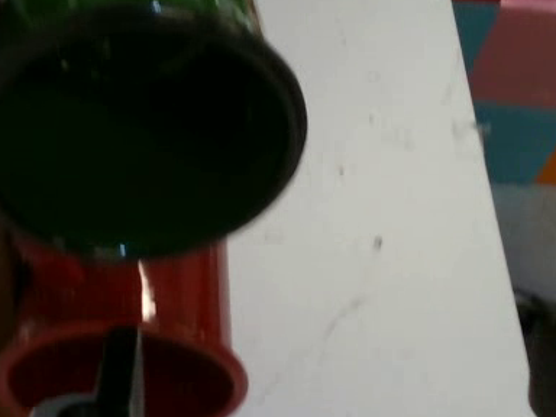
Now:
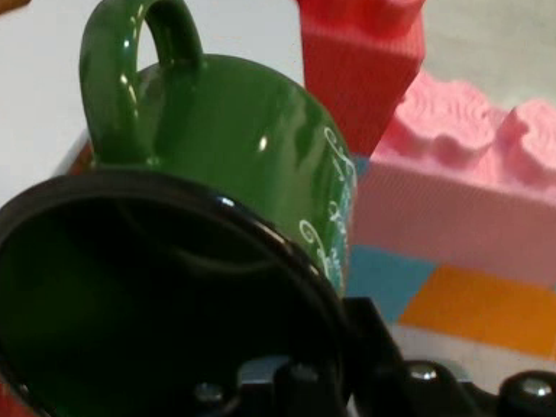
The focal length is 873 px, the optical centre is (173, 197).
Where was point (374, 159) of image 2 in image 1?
[504, 5]
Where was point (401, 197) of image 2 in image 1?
[535, 44]
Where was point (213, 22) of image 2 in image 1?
out of view
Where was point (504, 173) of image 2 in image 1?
out of view
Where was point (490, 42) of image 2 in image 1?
out of view
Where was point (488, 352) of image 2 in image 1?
out of view
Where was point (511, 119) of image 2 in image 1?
out of view
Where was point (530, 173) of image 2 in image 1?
out of view
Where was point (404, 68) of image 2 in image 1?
out of view
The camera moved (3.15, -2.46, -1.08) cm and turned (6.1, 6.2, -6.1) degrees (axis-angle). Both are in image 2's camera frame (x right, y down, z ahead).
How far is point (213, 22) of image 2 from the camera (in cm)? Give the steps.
Match in image 1: out of view, so can't triangulate
Estimated depth ≈ 69.7 cm
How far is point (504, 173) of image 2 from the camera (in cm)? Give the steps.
Match in image 1: out of view, so can't triangulate
Estimated depth ≈ 102.6 cm
